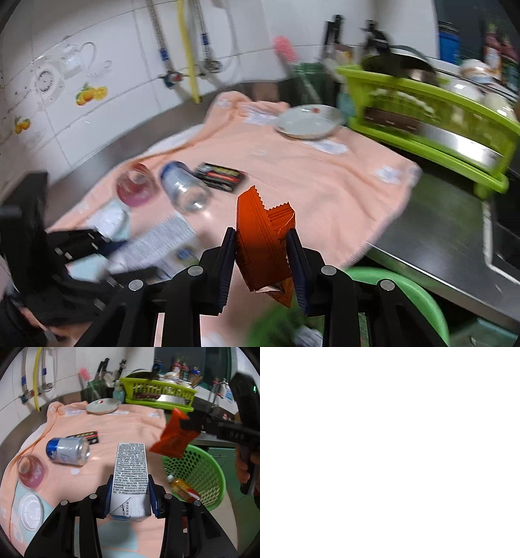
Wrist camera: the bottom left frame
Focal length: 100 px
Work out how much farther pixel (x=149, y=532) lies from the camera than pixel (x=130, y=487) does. About 27 mm further away.
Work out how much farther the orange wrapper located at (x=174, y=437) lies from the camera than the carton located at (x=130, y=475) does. About 53 mm further away.
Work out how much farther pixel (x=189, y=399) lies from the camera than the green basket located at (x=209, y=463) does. About 109 mm further away.
